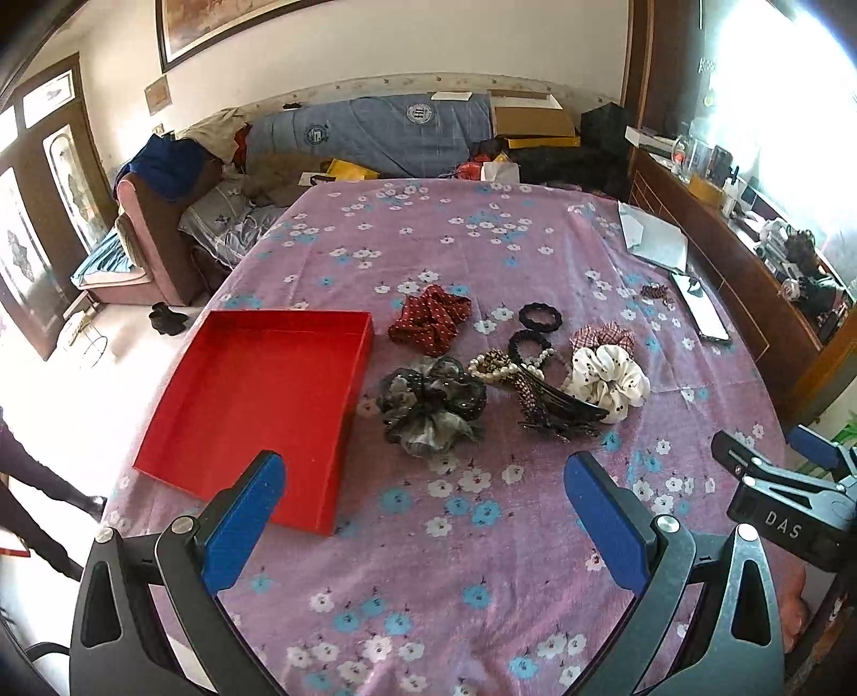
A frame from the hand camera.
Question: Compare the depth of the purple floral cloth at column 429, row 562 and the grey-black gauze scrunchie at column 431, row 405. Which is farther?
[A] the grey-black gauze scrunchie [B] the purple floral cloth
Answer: A

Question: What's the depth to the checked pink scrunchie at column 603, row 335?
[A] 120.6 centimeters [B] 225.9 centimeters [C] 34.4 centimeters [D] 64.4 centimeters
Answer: C

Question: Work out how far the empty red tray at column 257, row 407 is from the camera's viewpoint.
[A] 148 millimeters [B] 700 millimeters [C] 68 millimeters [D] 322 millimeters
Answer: D

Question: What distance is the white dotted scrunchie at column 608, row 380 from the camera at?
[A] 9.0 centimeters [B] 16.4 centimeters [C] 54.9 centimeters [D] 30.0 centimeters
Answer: D

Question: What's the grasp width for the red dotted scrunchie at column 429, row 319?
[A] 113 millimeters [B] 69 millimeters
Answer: B

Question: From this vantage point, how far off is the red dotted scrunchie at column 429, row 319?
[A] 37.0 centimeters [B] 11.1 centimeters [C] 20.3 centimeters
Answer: A

